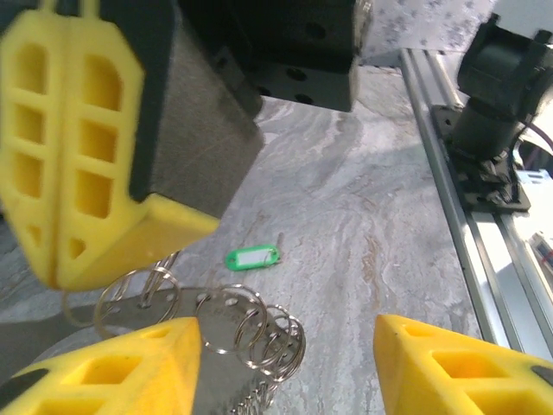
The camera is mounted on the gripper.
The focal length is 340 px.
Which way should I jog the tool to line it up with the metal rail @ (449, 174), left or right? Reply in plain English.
To bring the tool in line with the metal rail @ (449, 174), nudge it right.
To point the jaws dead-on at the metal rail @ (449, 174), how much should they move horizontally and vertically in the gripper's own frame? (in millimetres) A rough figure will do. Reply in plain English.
To line the gripper up with the metal rail @ (449, 174) in its own frame, it should move 193 millimetres to the right and 63 millimetres down.
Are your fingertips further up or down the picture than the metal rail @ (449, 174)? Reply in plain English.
The fingertips are further down in the picture.
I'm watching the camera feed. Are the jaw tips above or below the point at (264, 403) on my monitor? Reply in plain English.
The jaw tips appear above the point at (264, 403) in the image.
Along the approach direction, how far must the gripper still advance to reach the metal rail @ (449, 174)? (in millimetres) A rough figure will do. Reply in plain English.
The remaining forward travel before the fingers are even with the metal rail @ (449, 174) is 308 millimetres.
